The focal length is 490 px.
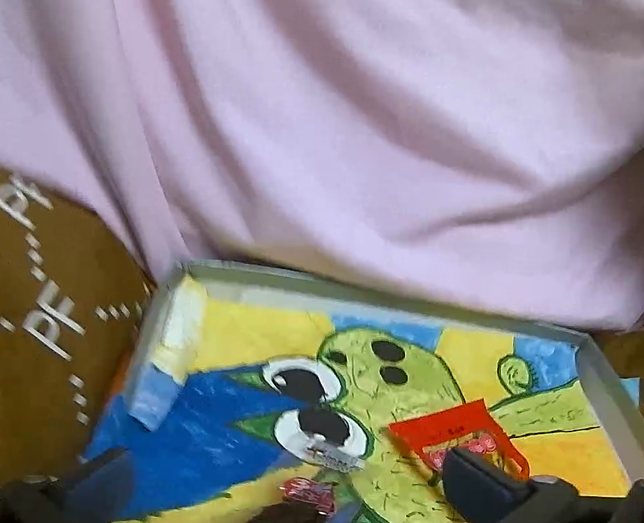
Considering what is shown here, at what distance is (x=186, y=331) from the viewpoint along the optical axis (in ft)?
1.013

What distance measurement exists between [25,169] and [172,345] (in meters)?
0.155

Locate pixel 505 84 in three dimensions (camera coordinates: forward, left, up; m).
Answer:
(0.360, -0.149, 0.147)

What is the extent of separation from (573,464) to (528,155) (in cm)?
23.5

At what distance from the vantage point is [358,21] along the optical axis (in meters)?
0.319

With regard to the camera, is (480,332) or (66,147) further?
(480,332)

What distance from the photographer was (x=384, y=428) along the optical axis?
0.287 meters

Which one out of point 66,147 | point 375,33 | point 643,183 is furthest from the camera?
point 643,183

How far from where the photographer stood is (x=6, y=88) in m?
0.267

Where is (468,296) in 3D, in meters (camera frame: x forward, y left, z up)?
(0.367, -0.114, -0.025)

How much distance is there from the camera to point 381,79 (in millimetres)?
330

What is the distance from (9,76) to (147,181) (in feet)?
0.420

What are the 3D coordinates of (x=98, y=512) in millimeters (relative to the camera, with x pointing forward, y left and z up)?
(98, 54, -60)

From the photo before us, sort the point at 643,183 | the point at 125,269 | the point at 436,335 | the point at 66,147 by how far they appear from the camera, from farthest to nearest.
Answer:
1. the point at 643,183
2. the point at 436,335
3. the point at 66,147
4. the point at 125,269

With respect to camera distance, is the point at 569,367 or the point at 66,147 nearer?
the point at 66,147

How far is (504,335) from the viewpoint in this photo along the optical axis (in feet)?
1.250

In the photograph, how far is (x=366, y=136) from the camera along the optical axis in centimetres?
34.6

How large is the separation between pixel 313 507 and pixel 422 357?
168 mm

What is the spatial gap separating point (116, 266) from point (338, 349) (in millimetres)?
162

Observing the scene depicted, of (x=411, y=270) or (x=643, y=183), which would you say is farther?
(x=643, y=183)

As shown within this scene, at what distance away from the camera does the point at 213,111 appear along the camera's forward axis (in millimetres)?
301

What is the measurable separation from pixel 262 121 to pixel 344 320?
0.155 m

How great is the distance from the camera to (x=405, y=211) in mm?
353
